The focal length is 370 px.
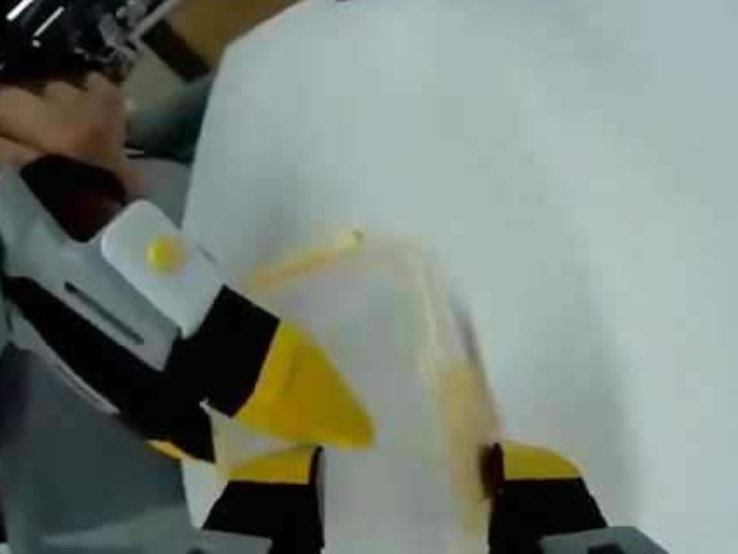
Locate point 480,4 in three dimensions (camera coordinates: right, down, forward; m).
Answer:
(0.103, -0.271, 0.278)

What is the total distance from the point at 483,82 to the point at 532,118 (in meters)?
0.06

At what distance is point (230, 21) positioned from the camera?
4.629 ft

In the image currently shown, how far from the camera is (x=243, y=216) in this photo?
30.7 centimetres

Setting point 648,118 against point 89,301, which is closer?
point 89,301

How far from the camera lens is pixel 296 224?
276mm

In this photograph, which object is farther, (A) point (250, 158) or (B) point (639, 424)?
(A) point (250, 158)

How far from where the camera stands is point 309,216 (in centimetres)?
27.1

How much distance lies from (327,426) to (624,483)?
0.15m

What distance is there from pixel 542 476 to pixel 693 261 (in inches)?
6.50

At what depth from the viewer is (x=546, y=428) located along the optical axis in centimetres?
16.0

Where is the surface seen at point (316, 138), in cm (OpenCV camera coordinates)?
(-4.6, -11.9, 29.8)

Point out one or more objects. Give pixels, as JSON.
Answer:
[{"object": "container", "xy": [386, 349]}]

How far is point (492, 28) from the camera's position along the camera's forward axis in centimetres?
26.0

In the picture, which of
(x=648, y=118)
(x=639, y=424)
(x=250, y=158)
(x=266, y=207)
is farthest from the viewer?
(x=250, y=158)

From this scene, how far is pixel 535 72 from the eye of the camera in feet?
0.74

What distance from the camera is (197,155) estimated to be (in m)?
0.39

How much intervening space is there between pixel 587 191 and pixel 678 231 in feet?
0.20
